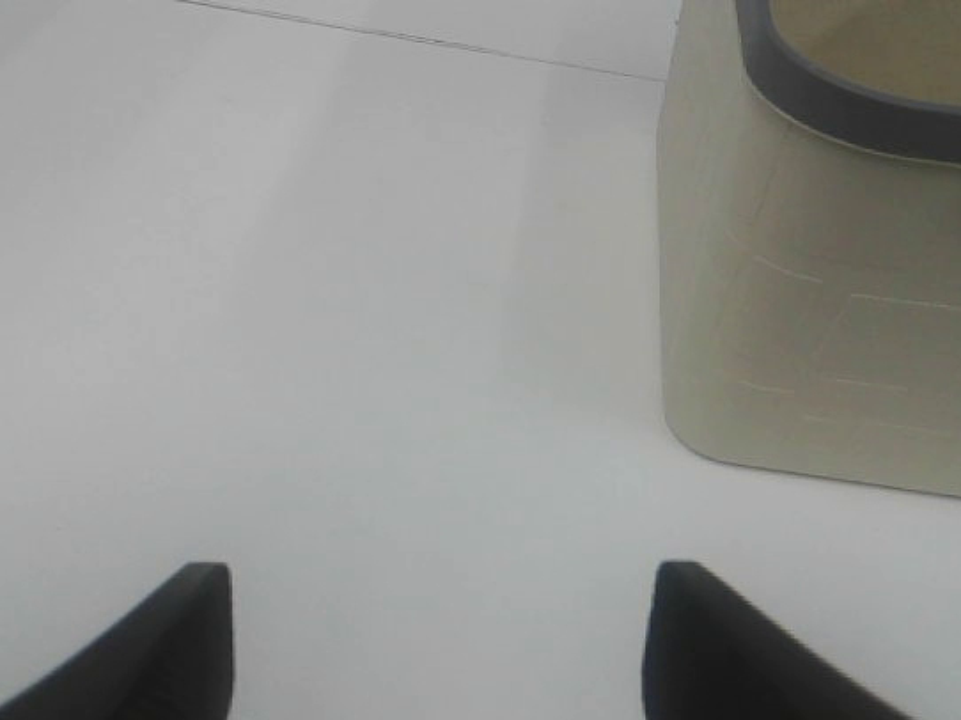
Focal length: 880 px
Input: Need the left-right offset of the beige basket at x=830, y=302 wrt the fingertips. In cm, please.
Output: My estimate is 15.2 centimetres right.
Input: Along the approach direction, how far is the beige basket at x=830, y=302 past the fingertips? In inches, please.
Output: Something like 8.8 inches.
